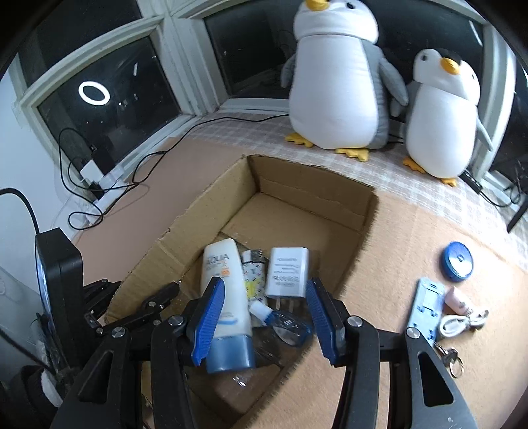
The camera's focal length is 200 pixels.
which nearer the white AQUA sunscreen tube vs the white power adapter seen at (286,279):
The white AQUA sunscreen tube.
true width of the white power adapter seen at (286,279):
3.6cm.
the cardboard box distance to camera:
26.2cm.
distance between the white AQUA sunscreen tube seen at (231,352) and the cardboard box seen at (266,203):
18.2cm.
